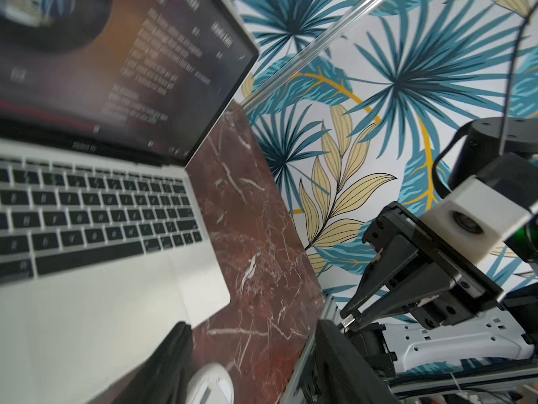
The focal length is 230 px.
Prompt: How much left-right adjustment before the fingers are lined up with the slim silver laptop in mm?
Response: Roughly 160 mm left.

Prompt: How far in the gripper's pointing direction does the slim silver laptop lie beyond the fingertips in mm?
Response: That'd be 168 mm.

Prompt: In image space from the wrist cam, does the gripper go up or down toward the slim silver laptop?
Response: Shift up, then it points at the slim silver laptop.

